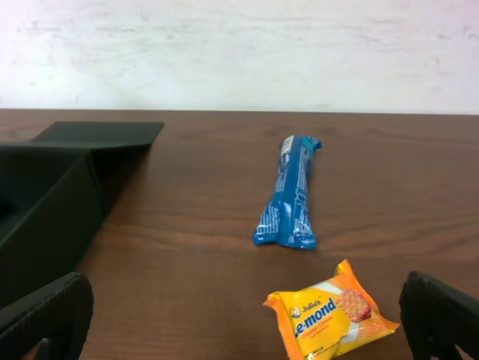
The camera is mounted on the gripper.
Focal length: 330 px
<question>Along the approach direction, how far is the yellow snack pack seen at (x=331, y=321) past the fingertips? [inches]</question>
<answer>about 3.8 inches</answer>
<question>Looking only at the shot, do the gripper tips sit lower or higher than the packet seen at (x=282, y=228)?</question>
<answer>lower</answer>
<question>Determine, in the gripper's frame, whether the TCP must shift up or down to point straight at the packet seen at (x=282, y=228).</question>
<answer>down</answer>
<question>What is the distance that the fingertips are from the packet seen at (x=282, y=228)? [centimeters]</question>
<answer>about 22.0 centimeters</answer>
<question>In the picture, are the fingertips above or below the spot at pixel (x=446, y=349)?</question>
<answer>above</answer>
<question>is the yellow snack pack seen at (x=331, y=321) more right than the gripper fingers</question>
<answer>yes</answer>
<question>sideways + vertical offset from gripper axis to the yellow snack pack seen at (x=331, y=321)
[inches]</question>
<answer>right by 2.5 inches / down by 4.6 inches</answer>
